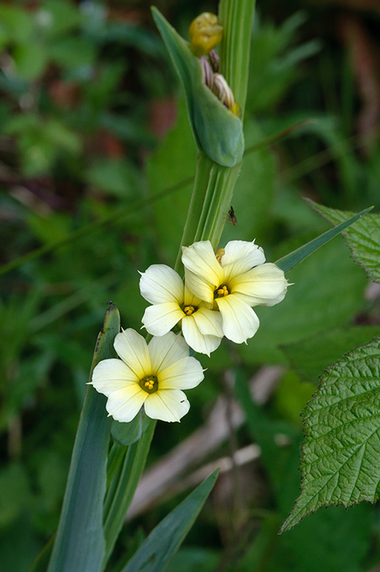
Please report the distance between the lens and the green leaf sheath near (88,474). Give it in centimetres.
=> I'd estimate 16.7 cm.
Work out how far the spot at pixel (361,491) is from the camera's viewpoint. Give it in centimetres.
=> It's about 16.1 cm away.
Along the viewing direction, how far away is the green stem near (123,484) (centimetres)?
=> Depth: 17.4 cm.
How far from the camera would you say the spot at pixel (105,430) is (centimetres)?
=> The spot at pixel (105,430) sits about 16.3 cm away.
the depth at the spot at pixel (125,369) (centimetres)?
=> I'd say 15.4 cm.
